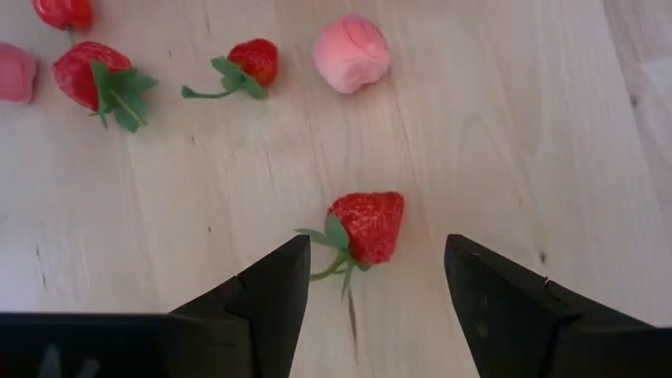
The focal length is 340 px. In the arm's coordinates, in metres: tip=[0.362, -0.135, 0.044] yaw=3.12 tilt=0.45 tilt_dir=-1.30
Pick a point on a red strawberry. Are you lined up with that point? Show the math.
Red strawberry: pixel (366, 225)
Where the gripper would land: (373, 246)
Error right in the picture ≈ -0.002 m
Error up in the picture ≈ 0.008 m
Picture right, in the arm's axes = (cos(yaw), sin(yaw)) = (cos(3.12), sin(3.12)) = (-1.000, 0.022)
Picture up, in the arm's axes = (-sin(yaw), cos(yaw)) = (-0.022, -1.000)
Move = error right · picture right + error up · picture up = -0.002 · (-1.000, 0.022) + 0.008 · (-0.022, -1.000) = (0.002, -0.008) m
Goal = tip + move = (0.362, -0.135) + (0.002, -0.008) = (0.364, -0.143) m
Distance to move = √(0.002² + (-0.008)²) = 0.008 m
Lined up (within 0.02 m)? 0.008 < 0.02, so yes
